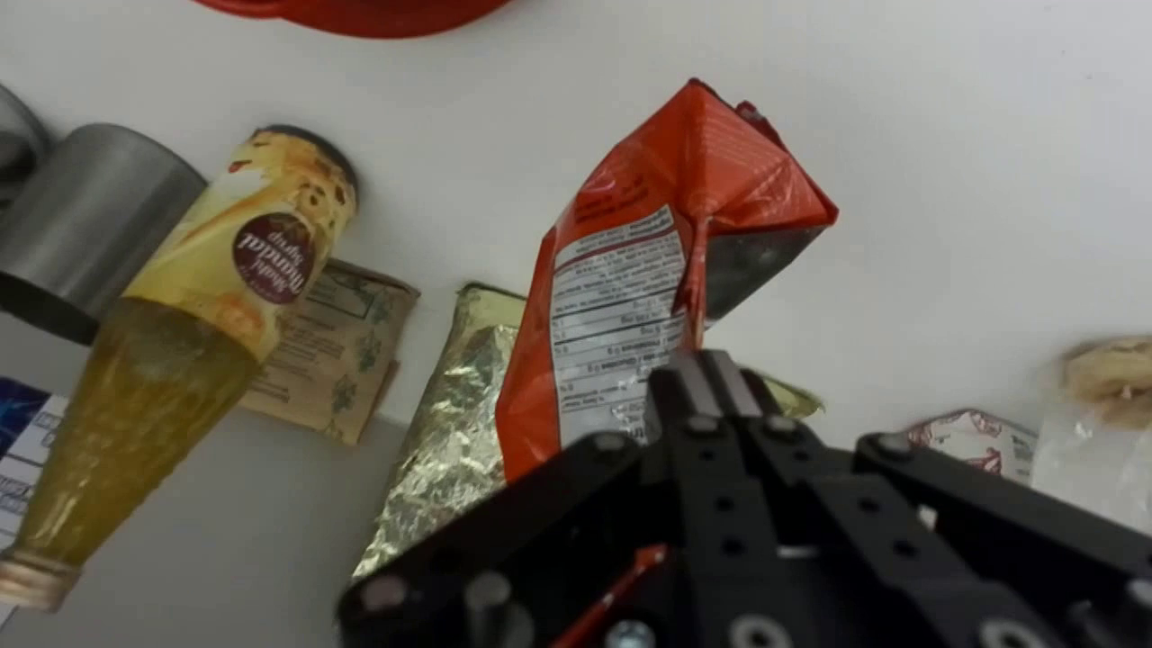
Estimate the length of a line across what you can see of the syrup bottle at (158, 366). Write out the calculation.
Actual span ≈ 7.5 cm
Opposite edges: (102, 321), (222, 417)
Apparent span = √((222 − 102)² + (417 − 321)²) = 154 px
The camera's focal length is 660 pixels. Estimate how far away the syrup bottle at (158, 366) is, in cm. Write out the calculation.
Distance from the camera = focal length × actual span ÷ apparent span = 660 × 7.5 ÷ 154 = 32.1 cm
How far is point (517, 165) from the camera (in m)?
0.377
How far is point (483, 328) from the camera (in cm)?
47.1
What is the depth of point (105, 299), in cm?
42.6
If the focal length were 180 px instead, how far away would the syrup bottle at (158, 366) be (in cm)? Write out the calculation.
Distance from the camera = focal length × actual span ÷ apparent span = 180 × 7.5 ÷ 154 = 8.8 cm
